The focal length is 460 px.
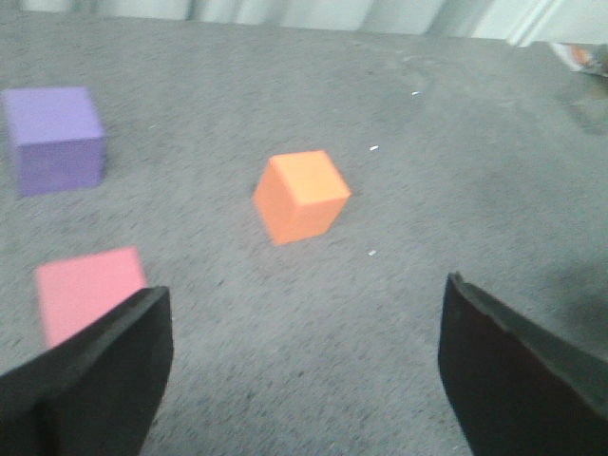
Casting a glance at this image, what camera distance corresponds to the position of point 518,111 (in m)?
0.80

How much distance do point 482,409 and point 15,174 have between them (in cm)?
39.9

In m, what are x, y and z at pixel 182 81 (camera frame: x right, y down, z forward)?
(-0.143, -0.148, 0.550)

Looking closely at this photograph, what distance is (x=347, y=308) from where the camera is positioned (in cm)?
42.3

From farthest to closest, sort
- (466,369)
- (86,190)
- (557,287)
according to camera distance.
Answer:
(557,287) > (86,190) > (466,369)

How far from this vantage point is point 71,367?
73 mm

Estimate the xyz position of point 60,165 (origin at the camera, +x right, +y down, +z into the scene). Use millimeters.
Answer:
(-196, -33, 377)

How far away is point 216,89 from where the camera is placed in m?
0.56

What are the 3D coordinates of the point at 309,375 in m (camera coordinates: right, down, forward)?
(0.004, 0.133, 0.370)

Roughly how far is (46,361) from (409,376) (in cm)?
37.3

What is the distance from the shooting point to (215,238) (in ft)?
1.39

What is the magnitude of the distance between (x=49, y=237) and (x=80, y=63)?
0.760 feet

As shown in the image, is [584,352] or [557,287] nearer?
[584,352]

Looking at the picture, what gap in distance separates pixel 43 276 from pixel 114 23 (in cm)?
39.5

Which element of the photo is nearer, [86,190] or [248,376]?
[248,376]

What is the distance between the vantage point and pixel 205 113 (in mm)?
528

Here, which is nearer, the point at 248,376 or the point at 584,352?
the point at 584,352

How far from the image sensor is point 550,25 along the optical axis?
1.04 m

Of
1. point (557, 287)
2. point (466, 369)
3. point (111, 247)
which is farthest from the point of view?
point (557, 287)

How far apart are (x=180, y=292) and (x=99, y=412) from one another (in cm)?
30.9

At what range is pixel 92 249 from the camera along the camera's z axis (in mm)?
375

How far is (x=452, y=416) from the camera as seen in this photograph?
1.284 ft

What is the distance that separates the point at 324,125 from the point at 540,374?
1.741 ft
